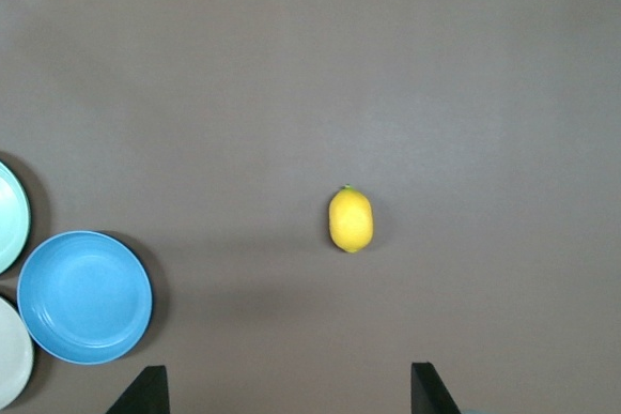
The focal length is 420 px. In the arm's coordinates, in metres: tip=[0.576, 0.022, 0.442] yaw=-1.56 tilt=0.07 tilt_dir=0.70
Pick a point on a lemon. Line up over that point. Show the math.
Lemon: pixel (350, 205)
Going straight down, the gripper lands at: (321, 240)
Gap right in the picture ≈ 0.042 m
Gap up in the picture ≈ 0.052 m
Picture right, in the arm's axes = (cos(yaw), sin(yaw)) = (cos(-1.56), sin(-1.56)) = (0.011, -1.000)
Picture up, in the arm's axes = (-sin(yaw), cos(yaw)) = (1.000, 0.011)
Move = gap right × picture right + gap up × picture up = 0.042 × (0.011, -1.000) + 0.052 × (1.000, 0.011) = (0.052, -0.041) m
Goal = tip + move = (0.576, 0.022) + (0.052, -0.041) = (0.628, -0.019) m
Length of the move = √(0.052² + (-0.041)²) = 0.066 m
Lined up to begin with (within 0.02 m)? 0.066 ≥ 0.02, so no
